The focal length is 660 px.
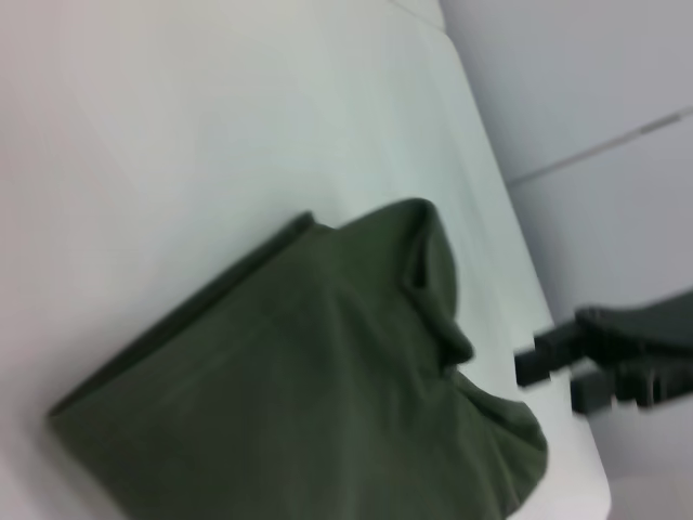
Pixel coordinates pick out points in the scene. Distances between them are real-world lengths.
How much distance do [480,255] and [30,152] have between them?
48.0 centimetres

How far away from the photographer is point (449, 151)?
69.0 cm

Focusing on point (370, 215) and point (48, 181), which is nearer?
point (48, 181)

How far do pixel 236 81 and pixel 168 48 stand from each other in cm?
5.3

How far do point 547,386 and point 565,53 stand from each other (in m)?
0.389

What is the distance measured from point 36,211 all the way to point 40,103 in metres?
0.051

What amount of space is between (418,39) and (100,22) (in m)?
0.465

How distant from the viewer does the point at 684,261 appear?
2.474 ft

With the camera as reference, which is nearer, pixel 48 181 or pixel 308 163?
pixel 48 181

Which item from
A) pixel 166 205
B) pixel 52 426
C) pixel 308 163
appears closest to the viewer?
pixel 52 426

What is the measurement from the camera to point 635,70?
75.1cm

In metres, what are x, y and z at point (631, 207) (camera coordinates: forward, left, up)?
(0.774, -0.340, 0.066)

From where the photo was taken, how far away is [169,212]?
0.319 m

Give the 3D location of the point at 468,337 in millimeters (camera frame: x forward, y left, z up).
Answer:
(574, -112, -64)

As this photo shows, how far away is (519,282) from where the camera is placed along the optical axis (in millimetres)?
741

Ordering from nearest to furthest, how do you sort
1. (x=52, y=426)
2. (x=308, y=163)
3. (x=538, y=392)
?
(x=52, y=426)
(x=308, y=163)
(x=538, y=392)

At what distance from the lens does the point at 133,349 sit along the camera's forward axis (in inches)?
10.87

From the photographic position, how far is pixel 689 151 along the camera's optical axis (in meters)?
0.737

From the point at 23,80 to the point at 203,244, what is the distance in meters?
0.107

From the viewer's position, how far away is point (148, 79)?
0.339m

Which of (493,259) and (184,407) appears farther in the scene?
(493,259)

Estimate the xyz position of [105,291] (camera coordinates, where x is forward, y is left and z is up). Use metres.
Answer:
(0.274, 0.096, -0.011)

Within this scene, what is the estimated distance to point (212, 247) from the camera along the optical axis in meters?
0.336
